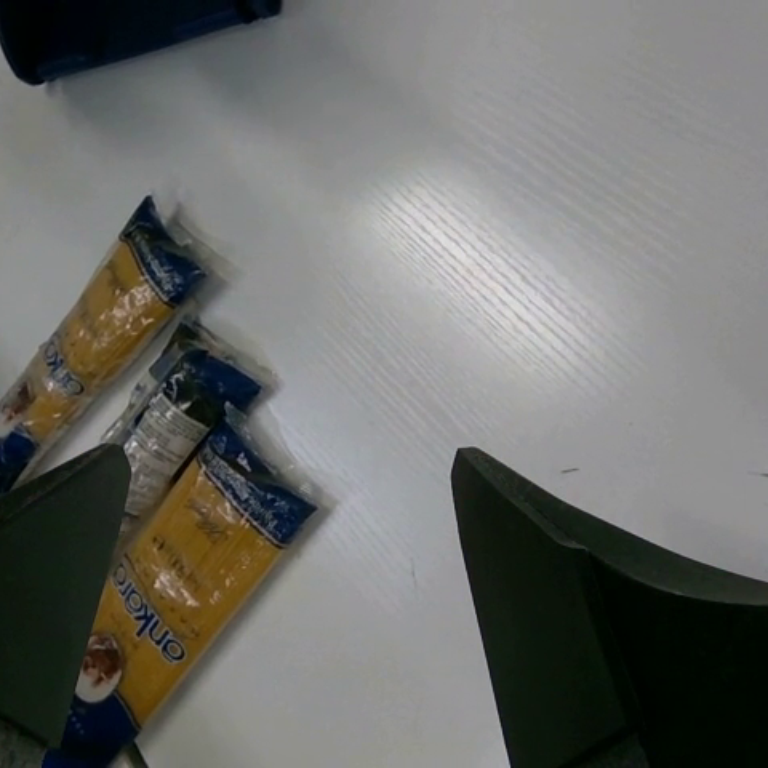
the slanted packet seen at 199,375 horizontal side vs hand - Left
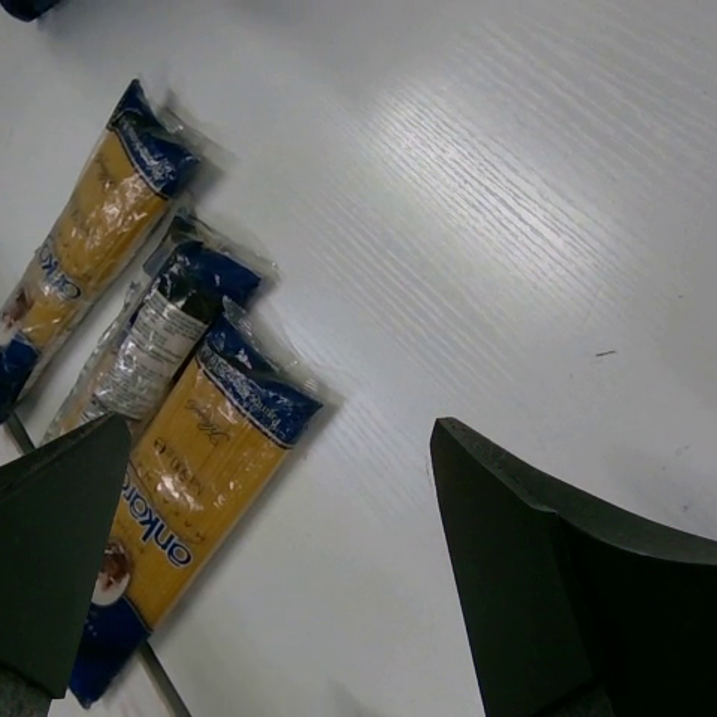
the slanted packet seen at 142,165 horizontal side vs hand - Left
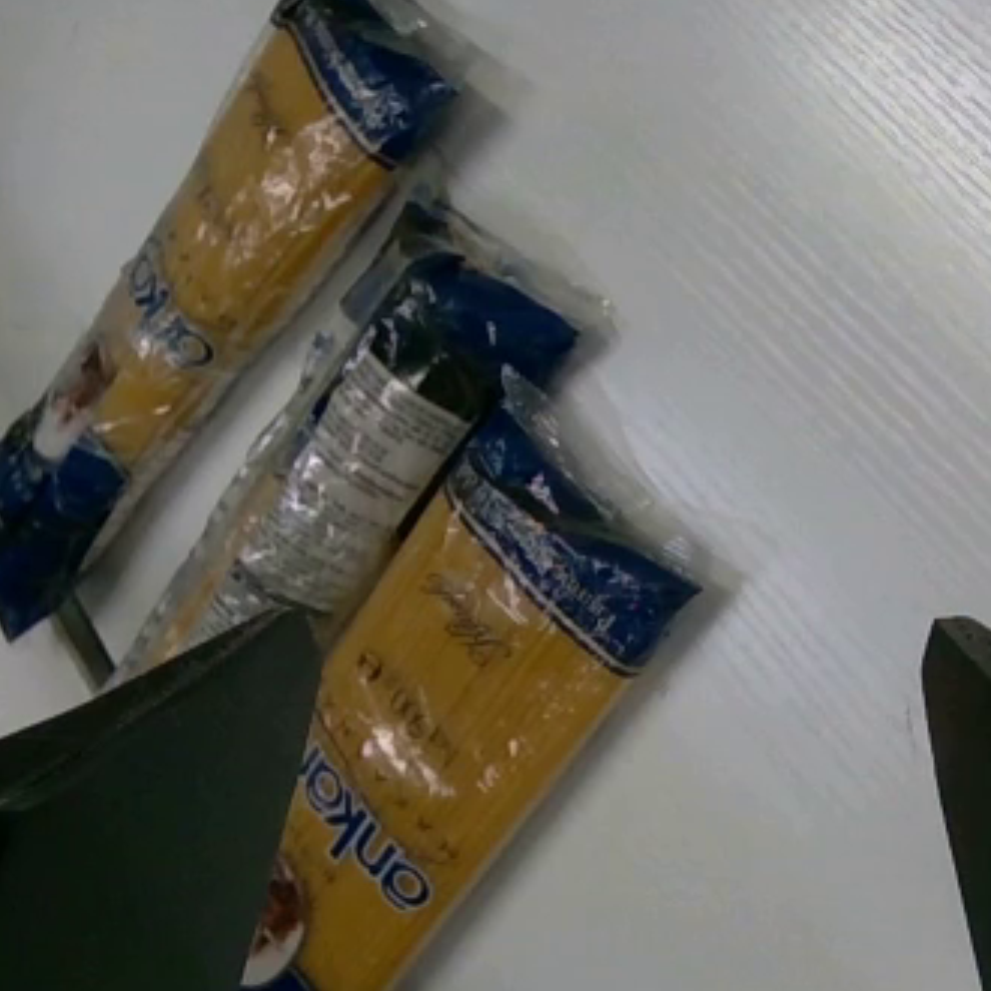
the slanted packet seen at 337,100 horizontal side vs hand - Left
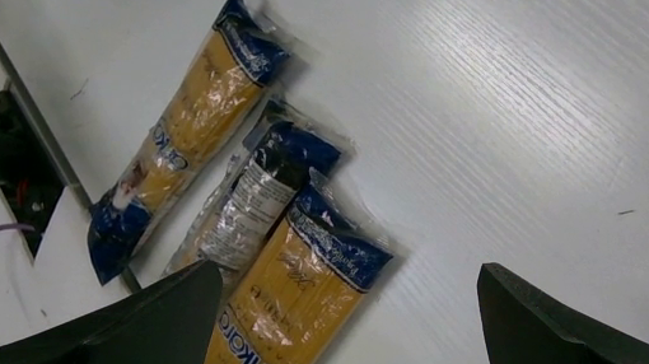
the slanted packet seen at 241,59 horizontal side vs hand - Left
